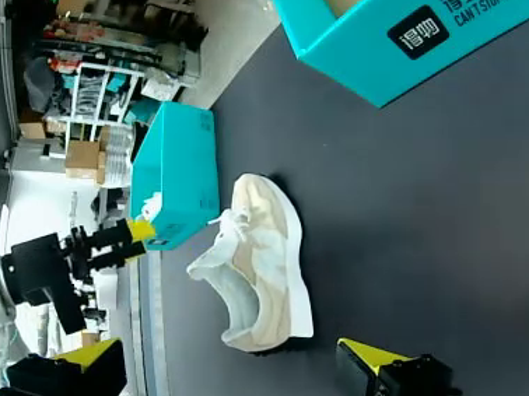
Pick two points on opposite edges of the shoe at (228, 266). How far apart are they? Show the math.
Actual span ≈ 15.8 cm
Edge pixels: (187, 271), (299, 258)
Span in pixels = √((299 − 187)² + (271 − 258)²) = 113 px
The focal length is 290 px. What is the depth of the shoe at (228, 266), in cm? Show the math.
Distance from the camera = focal length × actual span / span in pixels = 290 × 15.8 / 113 = 40.5 cm
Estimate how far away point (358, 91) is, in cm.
28.3
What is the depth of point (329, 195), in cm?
38.6
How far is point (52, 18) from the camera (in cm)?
230.6
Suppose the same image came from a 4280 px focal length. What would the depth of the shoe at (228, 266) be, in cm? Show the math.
Distance from the camera = focal length × actual span / span in pixels = 4280 × 15.8 / 113 = 598.4 cm
